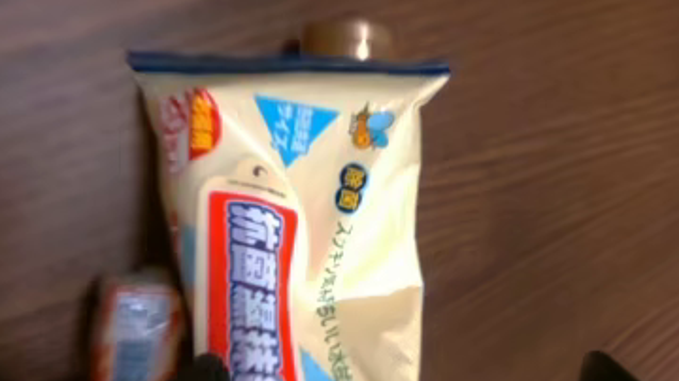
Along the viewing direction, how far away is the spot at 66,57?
I'd say 26.5 cm.
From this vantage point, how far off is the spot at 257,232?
About 22.9 cm.
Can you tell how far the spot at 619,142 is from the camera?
Roughly 43.5 cm.
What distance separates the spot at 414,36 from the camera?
Approximately 34.6 cm.
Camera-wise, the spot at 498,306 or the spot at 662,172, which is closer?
The spot at 498,306, I think.
